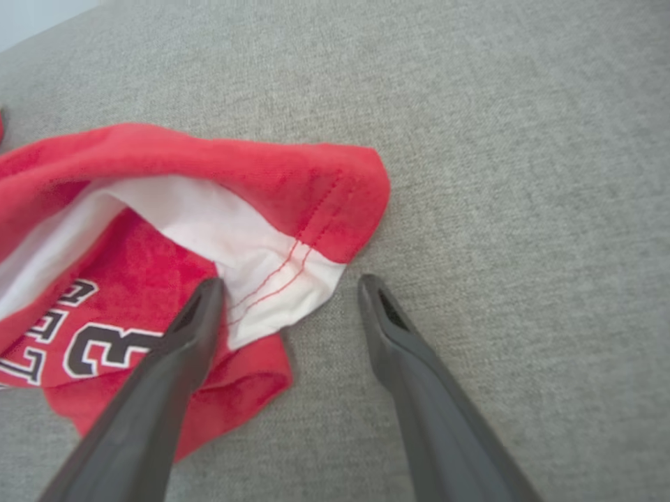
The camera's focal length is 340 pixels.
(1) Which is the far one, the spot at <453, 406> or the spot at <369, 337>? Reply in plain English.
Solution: The spot at <369, 337> is farther.
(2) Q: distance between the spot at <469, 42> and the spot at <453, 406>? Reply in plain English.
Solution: roughly 130 mm
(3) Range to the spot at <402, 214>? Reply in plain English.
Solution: I'd say 109 mm.
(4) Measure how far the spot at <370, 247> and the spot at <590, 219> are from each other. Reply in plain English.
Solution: ~60 mm
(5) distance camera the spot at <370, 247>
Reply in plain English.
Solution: Roughly 107 mm from the viewpoint.
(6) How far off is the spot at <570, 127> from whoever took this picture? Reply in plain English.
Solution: Around 113 mm.
